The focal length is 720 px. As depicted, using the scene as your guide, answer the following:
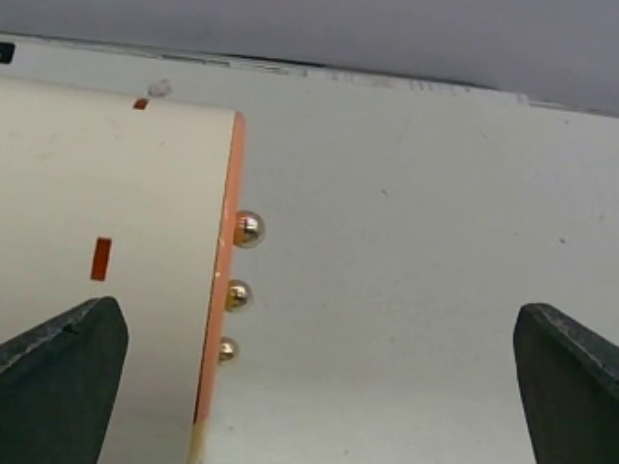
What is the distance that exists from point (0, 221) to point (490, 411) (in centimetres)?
44.6

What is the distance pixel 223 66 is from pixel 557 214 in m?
0.416

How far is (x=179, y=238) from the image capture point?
37.4cm

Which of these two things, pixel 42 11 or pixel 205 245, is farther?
pixel 42 11

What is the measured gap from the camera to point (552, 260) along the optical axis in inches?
29.78

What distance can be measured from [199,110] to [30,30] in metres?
0.474

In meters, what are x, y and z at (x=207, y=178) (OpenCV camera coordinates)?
(-0.055, -0.029, 0.395)

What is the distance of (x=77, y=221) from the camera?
367mm

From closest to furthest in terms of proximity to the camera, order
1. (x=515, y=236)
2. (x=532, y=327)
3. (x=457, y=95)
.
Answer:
(x=532, y=327) → (x=515, y=236) → (x=457, y=95)

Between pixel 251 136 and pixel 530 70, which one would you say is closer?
pixel 251 136

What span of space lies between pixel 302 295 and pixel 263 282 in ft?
0.122

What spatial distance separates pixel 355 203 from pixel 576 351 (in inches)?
25.05

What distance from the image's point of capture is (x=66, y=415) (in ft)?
0.401

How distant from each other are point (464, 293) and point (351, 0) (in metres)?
0.359

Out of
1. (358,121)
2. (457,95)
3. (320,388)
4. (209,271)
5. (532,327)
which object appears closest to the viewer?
(532,327)

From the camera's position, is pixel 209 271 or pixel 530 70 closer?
pixel 209 271

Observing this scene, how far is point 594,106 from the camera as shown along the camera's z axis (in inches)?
38.50

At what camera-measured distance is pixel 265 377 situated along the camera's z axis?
607 mm

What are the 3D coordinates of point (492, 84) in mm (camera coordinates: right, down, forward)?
(241, -193, 934)

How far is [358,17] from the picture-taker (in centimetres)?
83.7

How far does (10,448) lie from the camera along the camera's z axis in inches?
4.05

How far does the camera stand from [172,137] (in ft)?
1.338

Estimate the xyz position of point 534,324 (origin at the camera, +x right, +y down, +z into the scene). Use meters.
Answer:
(0.043, 0.018, 0.136)
